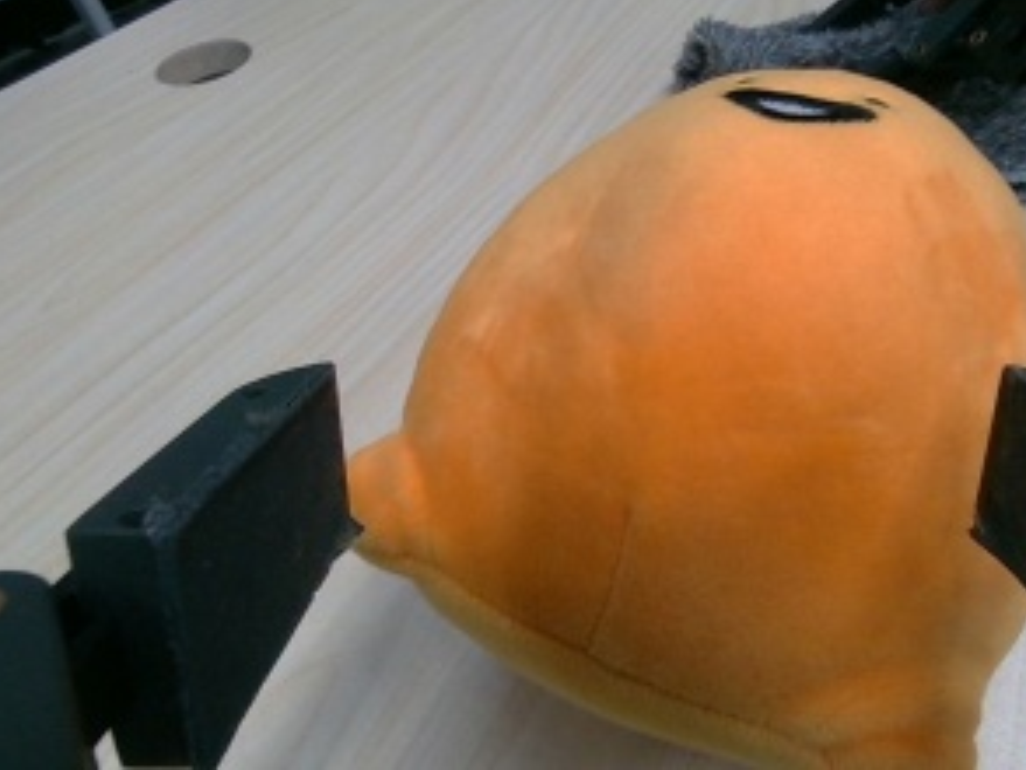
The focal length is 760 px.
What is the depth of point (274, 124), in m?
0.35
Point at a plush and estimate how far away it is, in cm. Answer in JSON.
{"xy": [730, 421], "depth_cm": 9.2}
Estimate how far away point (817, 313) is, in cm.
9.2
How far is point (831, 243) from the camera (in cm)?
9.4
